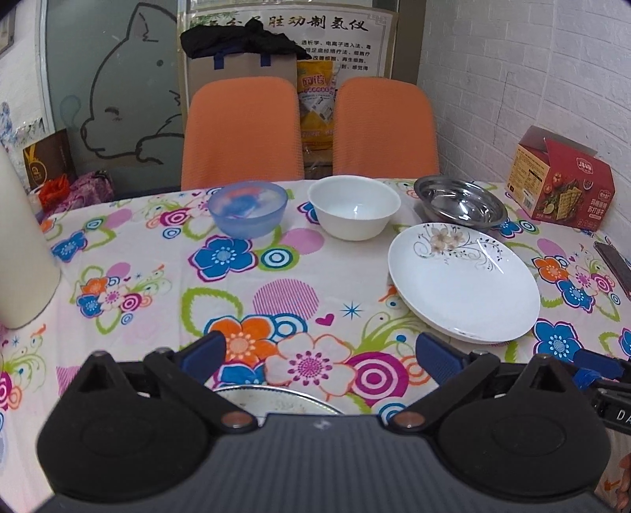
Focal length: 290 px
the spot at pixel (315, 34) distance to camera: 99.8 centimetres
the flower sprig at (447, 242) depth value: 35.3 centimetres
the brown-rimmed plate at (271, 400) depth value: 17.7 centimetres
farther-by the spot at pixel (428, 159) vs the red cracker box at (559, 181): 54.6 centimetres
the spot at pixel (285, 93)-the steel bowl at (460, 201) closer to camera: The steel bowl at (460, 201)
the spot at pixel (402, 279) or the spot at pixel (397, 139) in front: The spot at pixel (402, 279)
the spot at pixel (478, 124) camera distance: 85.4 centimetres
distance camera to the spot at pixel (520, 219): 45.1 centimetres
